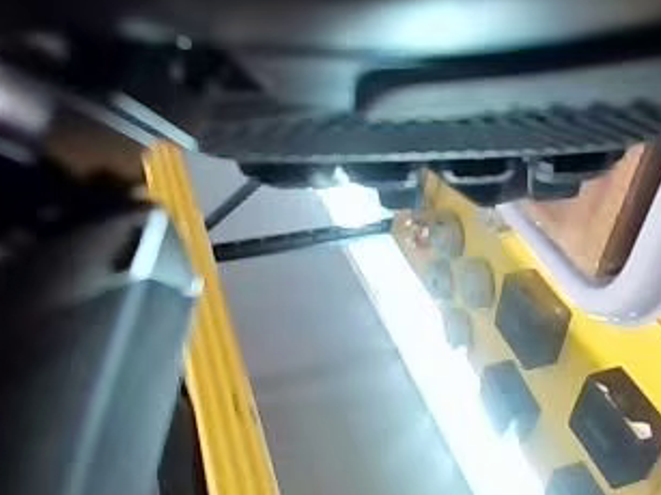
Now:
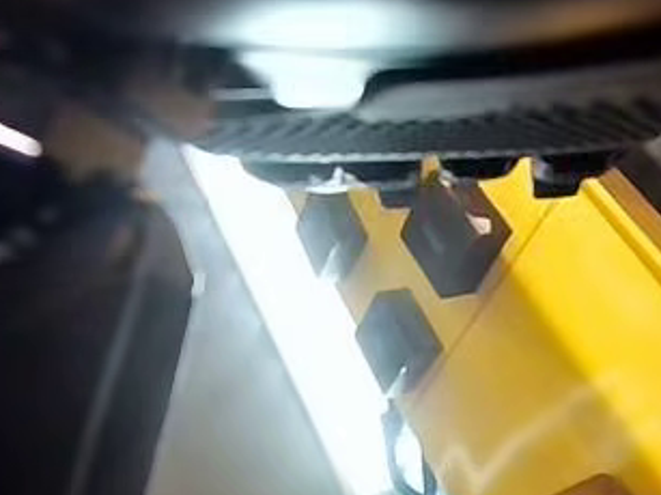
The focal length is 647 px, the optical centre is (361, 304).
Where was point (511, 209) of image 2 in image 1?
out of view
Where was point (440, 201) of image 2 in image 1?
[597, 400]
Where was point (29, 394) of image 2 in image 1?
on the gripper
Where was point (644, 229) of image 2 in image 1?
out of view
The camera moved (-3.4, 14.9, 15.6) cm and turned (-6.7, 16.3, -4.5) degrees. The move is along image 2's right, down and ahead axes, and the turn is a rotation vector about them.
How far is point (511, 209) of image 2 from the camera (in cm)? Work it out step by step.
In image 1: out of view, so can't triangulate
Depth ≈ 69.2 cm
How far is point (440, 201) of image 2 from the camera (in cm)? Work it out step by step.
In image 1: (597, 400)
Lens distortion: small
Without the rotation = (597, 400) rotated by (6.7, -16.3, 4.5) degrees = (397, 330)
Shift in y = 330 − 201 = 129 px
Pixels from centre = 330 − 304 = 26 px
Depth = (focal length × move down − pixels from centre × move ahead) / shift = (647 × 14.9 − 26 × 15.6) / 129 = (9640.3 − 405.6) / 129 = 9234.7 / 129 = 71.6 cm
